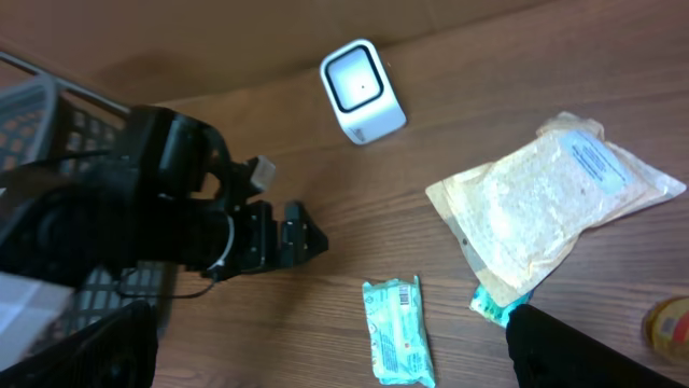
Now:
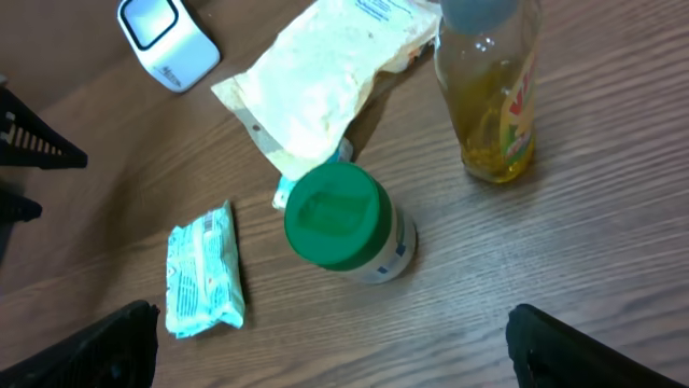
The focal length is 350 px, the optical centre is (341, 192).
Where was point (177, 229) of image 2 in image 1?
[367, 284]
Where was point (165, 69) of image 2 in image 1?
[357, 130]
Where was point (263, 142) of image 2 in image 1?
[470, 257]
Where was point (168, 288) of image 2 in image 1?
[374, 343]
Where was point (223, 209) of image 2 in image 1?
[416, 287]
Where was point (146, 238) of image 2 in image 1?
[331, 276]
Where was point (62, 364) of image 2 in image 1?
on the gripper
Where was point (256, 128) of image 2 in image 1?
[465, 242]
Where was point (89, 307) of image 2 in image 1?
[278, 315]
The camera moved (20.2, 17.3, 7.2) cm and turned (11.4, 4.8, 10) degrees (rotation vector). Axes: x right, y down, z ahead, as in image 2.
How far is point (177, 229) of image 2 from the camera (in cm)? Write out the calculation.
In image 1: (367, 284)
Lens distortion: small
Without the rotation = (367, 284) rotated by (-11.4, -4.8, -10) degrees = (362, 359)
Disparity in x = 362 - 177 = 185 px
Pixels from centre = 362 - 341 = 21 px
Depth = (focal length * move right - pixels from centre * move ahead) / disparity = (350 * 20.2 - 21 * 7.2) / 185 = (7070 - 151.2) / 185 = 6918.8 / 185 = 37.4 cm
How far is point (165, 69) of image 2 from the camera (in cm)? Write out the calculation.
In image 1: (357, 130)
Lens distortion: small
Without the rotation = (357, 130) rotated by (-11.4, -4.8, -10) degrees = (323, 201)
Disparity in x = 323 - 165 = 158 px
Pixels from centre = 323 - 341 = -18 px
Depth = (focal length * move right - pixels from centre * move ahead) / disparity = (350 * 20.2 - (-18) * 7.2) / 158 = (7070 - (-129.6)) / 158 = 7199.6 / 158 = 45.6 cm
